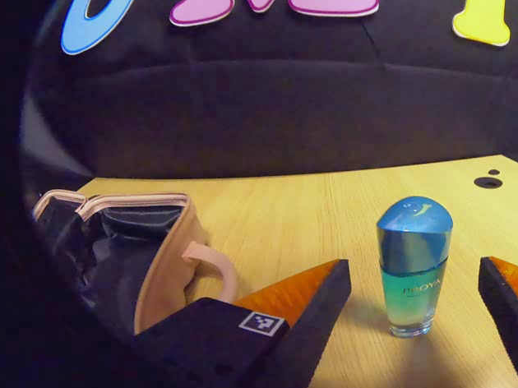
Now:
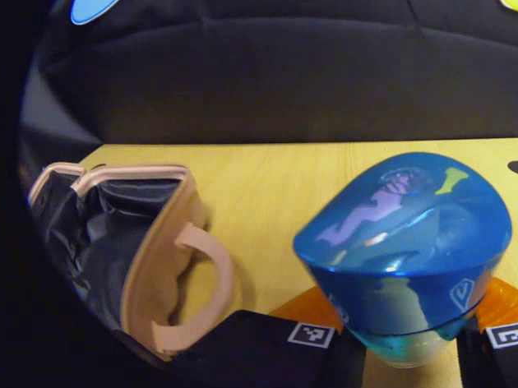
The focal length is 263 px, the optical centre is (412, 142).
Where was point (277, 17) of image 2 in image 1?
[256, 59]
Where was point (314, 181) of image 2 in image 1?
[299, 207]
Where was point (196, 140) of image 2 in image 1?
[186, 173]
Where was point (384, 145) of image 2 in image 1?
[360, 172]
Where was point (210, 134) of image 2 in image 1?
[199, 167]
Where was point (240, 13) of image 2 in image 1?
[223, 55]
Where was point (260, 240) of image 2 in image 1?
[255, 257]
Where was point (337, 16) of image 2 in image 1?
[309, 57]
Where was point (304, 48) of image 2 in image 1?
[282, 87]
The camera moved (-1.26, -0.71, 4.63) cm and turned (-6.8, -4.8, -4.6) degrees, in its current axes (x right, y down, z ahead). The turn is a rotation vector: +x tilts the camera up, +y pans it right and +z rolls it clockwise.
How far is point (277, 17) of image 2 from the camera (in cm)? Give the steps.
In image 1: (256, 59)
Lens distortion: too large to triangulate
Depth by eye: about 31.1 cm
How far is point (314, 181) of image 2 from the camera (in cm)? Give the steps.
In image 1: (299, 207)
Lens distortion: too large to triangulate
Depth by eye: about 35.3 cm
